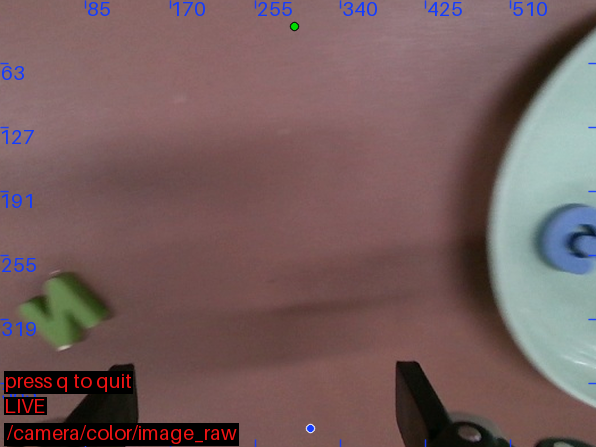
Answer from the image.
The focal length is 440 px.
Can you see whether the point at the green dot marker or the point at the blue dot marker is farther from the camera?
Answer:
the point at the blue dot marker
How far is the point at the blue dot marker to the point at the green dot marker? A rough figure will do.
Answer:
204 millimeters
